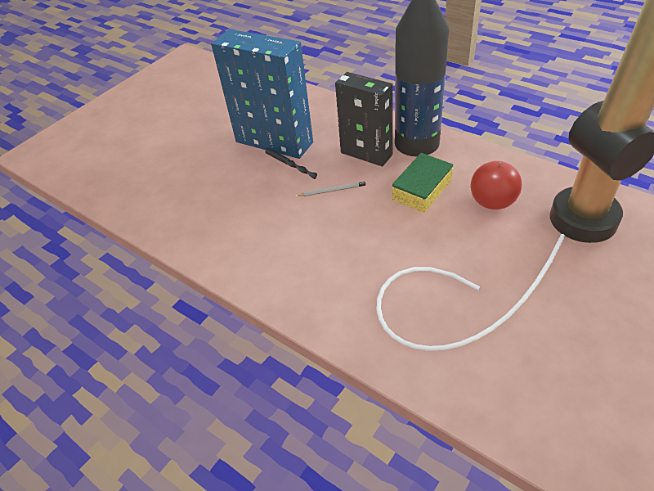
measured distance the sponge at (422, 182) to the pencil at (332, 189): 164 mm.
measured distance the box at (365, 118) to point (518, 181): 287 mm.
measured distance point (155, 223) to point (334, 169): 345 mm.
measured distance point (367, 38) to point (498, 155): 1983 mm.
measured distance point (583, 438) to point (575, 153): 1641 mm.
viewer distance to point (583, 438): 662 mm.
sensor-to-pencil at (332, 189) distance: 996 mm.
